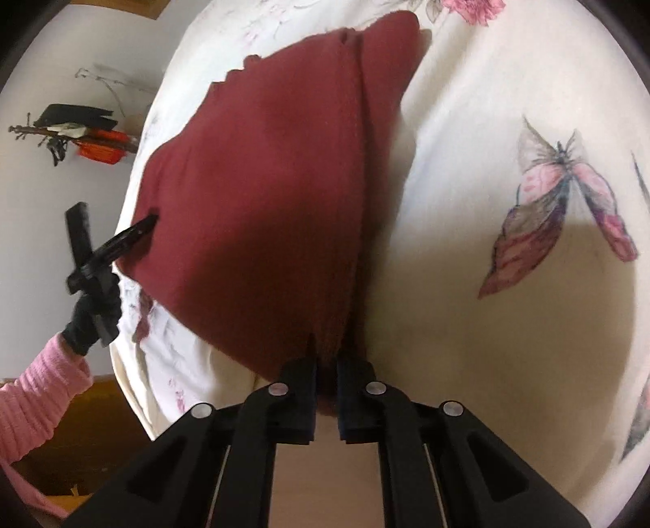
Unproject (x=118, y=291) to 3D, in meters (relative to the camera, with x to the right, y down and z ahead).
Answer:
(-0.325, 0.023, 0.294)

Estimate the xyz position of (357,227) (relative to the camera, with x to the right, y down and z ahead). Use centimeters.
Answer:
(1.5, -2.4, 11.8)

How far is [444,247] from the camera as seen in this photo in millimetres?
102

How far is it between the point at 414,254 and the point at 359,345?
52 mm

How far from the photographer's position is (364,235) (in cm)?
12.5

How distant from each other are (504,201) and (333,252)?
0.279 ft

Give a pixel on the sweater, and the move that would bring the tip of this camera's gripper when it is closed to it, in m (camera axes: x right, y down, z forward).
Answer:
(264, 183), offset (-0.043, -0.101, 0.033)

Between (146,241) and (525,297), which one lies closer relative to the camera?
(525,297)

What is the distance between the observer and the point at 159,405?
30.2cm

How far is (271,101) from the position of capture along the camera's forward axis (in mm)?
179

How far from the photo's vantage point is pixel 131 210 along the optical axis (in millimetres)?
479

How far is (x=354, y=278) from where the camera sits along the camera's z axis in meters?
0.119

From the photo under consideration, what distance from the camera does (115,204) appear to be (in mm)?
1604

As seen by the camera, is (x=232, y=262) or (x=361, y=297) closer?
(x=361, y=297)

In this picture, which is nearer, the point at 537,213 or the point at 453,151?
the point at 537,213

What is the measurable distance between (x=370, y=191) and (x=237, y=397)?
7.11 inches

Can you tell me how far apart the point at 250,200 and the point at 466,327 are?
156 mm

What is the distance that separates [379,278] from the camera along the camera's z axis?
4.69 inches
